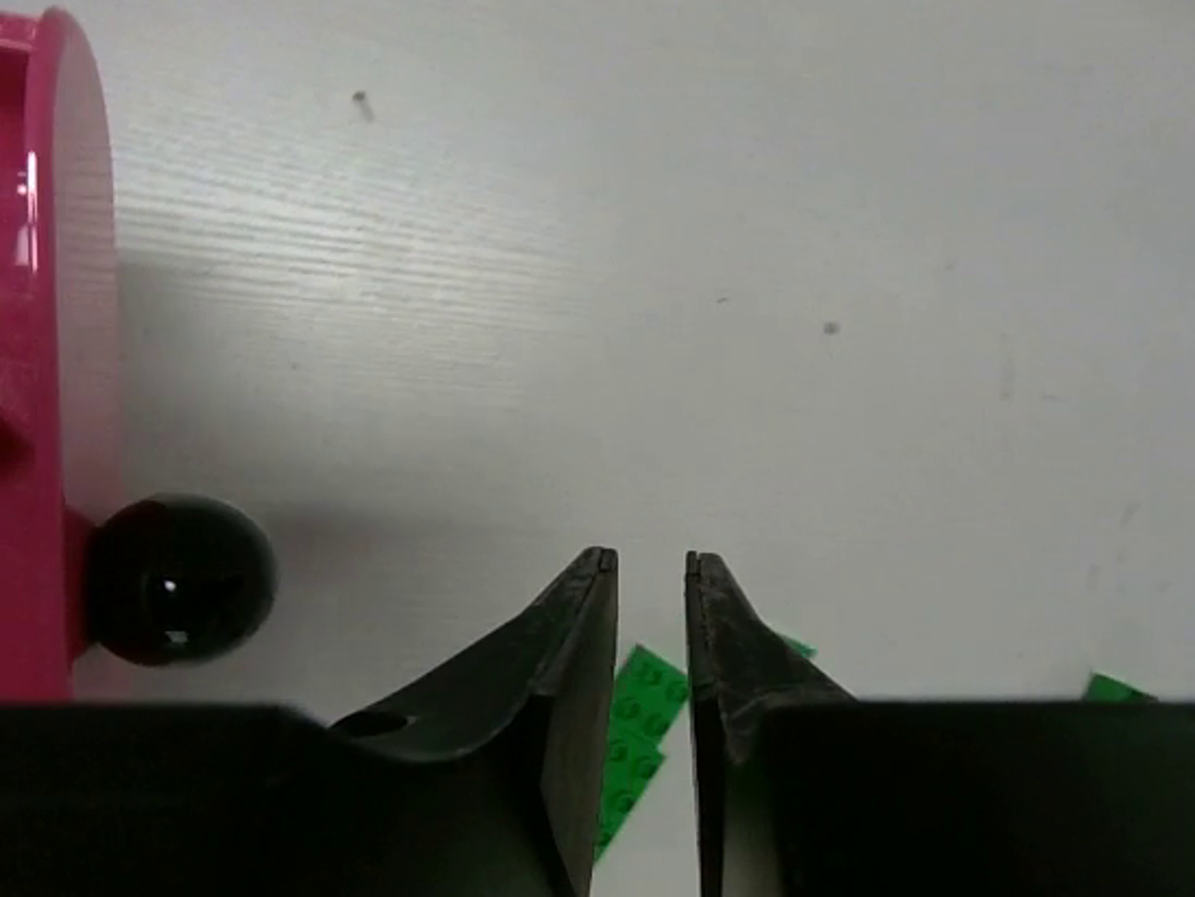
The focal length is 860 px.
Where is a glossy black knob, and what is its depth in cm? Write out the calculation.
Location: (181, 569)
Edge pixels: (180, 497), (180, 660)
Apparent size = 660 - 497 = 163 px
Physical size ≈ 2.7 cm
Distance from the camera = focal length * physical size / apparent size = 860 * 2.7 / 163 = 14.2 cm
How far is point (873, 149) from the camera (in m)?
0.378
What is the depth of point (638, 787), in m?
0.352
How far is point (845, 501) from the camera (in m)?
0.399
